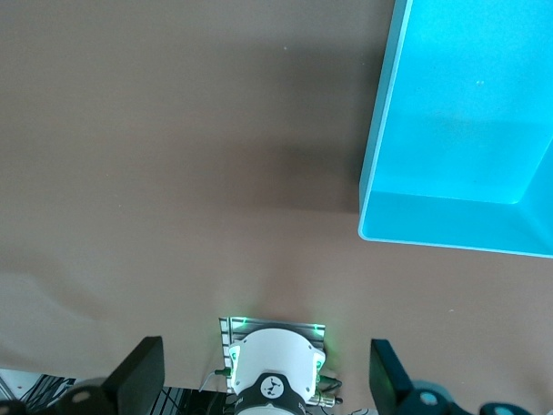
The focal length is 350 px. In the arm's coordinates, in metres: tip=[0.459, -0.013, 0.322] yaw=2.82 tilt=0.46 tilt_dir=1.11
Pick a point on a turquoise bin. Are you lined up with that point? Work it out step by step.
Turquoise bin: at (474, 158)
Going straight down, the gripper lands at: (298, 125)
Gap right in the image ≈ 0.222 m
Gap up in the image ≈ -0.039 m
Image right, in the arm's axes = (cos(yaw), sin(yaw)) = (cos(2.82), sin(2.82)) = (-0.949, 0.316)
Image up, in the arm's axes = (-sin(yaw), cos(yaw)) = (-0.316, -0.949)
Move = gap right * image right + gap up * image up = 0.222 * (-0.949, 0.316) + (-0.039) * (-0.316, -0.949) = (-0.198, 0.107) m
Goal = tip + move = (0.459, -0.013) + (-0.198, 0.107) = (0.261, 0.094) m
Length of the move = sqrt((-0.198)^2 + 0.107^2) = 0.225 m
Lined up (within 0.02 m)? 0.225 >= 0.02, so no
